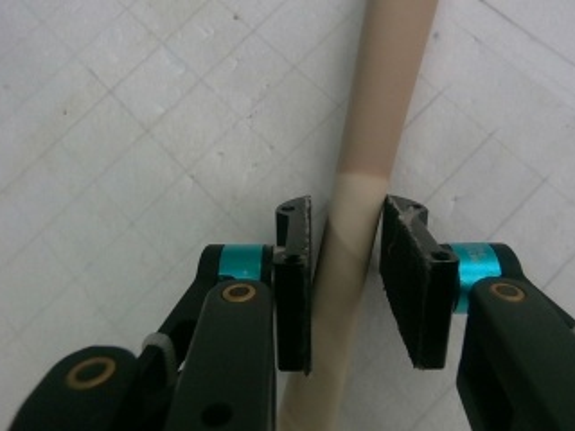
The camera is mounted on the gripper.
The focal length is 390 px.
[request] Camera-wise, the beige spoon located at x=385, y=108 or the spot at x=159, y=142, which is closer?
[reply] the beige spoon located at x=385, y=108
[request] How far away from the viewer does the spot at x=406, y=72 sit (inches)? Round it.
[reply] 4 in
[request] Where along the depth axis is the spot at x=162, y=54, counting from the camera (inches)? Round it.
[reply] 5 in
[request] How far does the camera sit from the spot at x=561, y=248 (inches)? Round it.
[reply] 4 in
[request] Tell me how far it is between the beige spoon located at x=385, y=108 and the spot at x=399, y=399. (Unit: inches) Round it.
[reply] 3 in
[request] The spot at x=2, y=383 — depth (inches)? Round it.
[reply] 5 in
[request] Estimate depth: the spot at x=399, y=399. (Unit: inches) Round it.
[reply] 4 in
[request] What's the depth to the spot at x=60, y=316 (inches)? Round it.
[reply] 5 in
